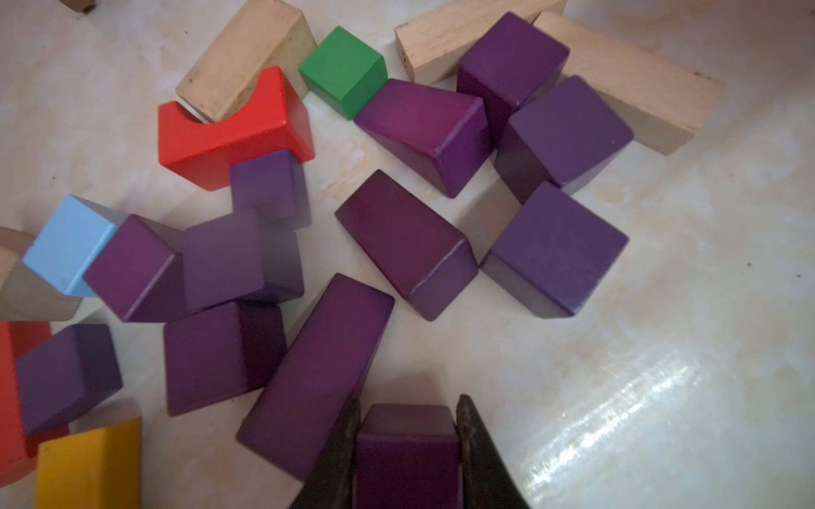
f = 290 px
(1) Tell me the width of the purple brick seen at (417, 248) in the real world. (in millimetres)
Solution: Approximately 28 millimetres
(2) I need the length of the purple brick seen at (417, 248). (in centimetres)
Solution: Approximately 6.0 centimetres
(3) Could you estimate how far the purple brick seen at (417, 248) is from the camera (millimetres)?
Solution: Approximately 102 millimetres
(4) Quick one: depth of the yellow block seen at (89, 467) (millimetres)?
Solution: Approximately 105 millimetres
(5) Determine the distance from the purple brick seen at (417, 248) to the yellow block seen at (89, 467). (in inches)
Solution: Approximately 5.6 inches
